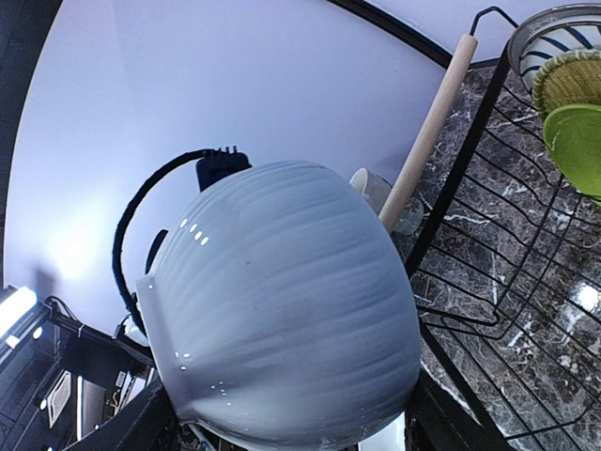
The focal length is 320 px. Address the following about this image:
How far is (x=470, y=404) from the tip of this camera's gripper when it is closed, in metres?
0.155

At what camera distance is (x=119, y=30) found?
0.549 m

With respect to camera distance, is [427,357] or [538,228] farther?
[427,357]

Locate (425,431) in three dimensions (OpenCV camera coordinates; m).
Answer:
(0.038, 0.059, 0.074)

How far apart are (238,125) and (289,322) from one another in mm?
628

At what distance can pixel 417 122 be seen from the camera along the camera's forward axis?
26.61 inches

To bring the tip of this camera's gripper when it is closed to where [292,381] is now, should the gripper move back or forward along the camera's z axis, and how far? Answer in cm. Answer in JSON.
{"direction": "back", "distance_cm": 2.3}

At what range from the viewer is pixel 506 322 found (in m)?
0.313

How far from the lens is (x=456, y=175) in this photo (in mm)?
284

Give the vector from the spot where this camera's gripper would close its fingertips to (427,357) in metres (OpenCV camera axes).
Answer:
(0.199, 0.141, 0.324)

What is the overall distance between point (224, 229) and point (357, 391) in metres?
0.054

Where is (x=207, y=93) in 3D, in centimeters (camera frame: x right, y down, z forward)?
(-17.7, -27.7, 61.8)

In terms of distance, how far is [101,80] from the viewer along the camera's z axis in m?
0.579

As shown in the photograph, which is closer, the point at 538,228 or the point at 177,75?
the point at 538,228

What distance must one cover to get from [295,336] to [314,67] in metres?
0.660

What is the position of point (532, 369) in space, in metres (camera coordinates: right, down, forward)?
(0.255, 0.152, 0.251)

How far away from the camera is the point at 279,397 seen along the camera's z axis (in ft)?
0.232

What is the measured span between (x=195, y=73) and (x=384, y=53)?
0.413m

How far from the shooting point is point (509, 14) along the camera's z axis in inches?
13.72

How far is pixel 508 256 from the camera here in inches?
13.76

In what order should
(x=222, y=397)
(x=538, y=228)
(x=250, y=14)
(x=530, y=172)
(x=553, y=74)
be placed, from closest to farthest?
(x=222, y=397), (x=553, y=74), (x=538, y=228), (x=530, y=172), (x=250, y=14)

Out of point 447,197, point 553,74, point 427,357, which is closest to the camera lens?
point 553,74

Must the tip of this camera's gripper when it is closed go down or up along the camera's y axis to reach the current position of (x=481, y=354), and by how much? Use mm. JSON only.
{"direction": "down", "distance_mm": 107}

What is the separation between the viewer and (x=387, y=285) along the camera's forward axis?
0.262 feet

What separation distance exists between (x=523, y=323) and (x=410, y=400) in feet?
1.015

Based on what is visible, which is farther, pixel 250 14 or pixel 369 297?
pixel 250 14

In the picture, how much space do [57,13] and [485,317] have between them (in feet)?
3.364
